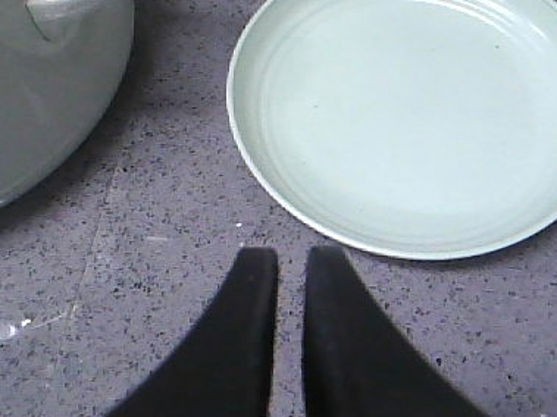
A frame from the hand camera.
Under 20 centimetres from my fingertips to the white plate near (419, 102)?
No
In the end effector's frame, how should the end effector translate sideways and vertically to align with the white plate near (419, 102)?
Right by 7.2 centimetres; down by 6.5 centimetres
